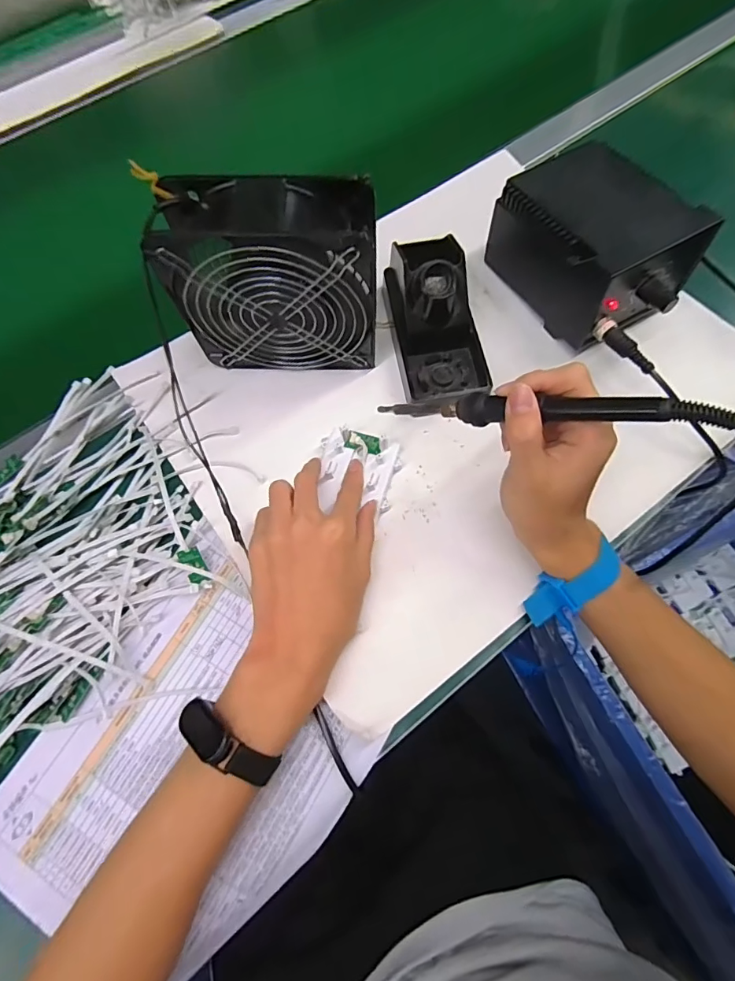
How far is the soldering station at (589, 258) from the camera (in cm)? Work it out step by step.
Edges: (501, 193), (676, 303)
Physical span ≈ 18.5 cm
Span in pixels = √((676 - 501)² + (303 - 193)²) = 207 px
Focal length ≈ 470 px
Distance = focal length · physical span / span in pixels = 470 · 18.5 / 207 = 42.0 cm
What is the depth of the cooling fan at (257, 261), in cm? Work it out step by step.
Edges: (140, 251), (375, 251)
Physical span ≈ 18.5 cm
Span in pixels = 375 - 140 = 235 px
Distance = focal length · physical span / span in pixels = 470 · 18.5 / 235 = 37.0 cm
